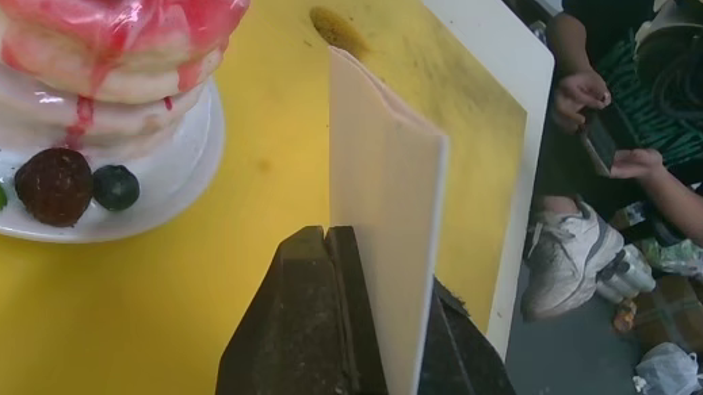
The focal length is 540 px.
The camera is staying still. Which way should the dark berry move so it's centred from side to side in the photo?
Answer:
right
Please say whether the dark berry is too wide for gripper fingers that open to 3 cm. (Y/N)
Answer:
N
